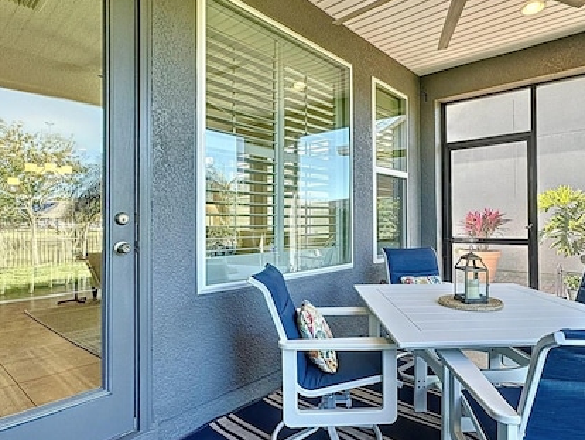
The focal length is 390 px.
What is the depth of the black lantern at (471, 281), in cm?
220.3
